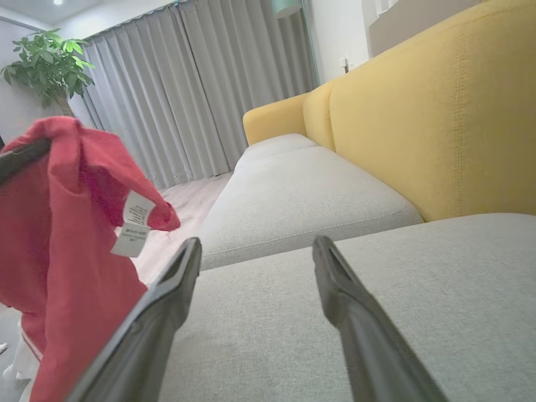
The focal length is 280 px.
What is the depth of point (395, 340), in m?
0.063
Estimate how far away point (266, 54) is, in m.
3.204
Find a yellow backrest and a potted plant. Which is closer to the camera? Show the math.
Yellow backrest: pixel (453, 111), depth ≈ 47.1 cm
Potted plant: pixel (45, 67), depth ≈ 259.4 cm
Depths: 47.1 < 259.4
Answer: yellow backrest
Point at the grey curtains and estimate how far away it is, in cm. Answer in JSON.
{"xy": [185, 95], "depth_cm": 342.1}
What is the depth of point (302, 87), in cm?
330.6
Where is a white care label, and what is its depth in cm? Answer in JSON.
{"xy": [132, 228], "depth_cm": 24.6}
